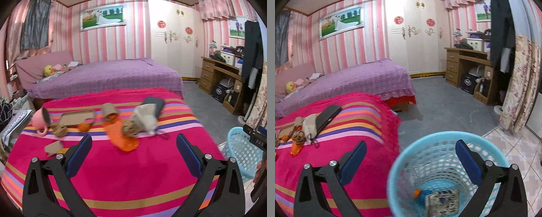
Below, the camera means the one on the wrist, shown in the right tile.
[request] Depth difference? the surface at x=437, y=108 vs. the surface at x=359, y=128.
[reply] Approximately 1.01 m
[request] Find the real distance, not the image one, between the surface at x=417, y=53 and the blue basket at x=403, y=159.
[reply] Approximately 2.44 m
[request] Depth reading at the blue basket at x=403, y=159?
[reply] Approximately 0.19 m
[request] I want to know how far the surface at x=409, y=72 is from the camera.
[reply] Approximately 2.38 m
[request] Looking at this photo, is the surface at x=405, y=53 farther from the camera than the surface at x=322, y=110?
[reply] Yes
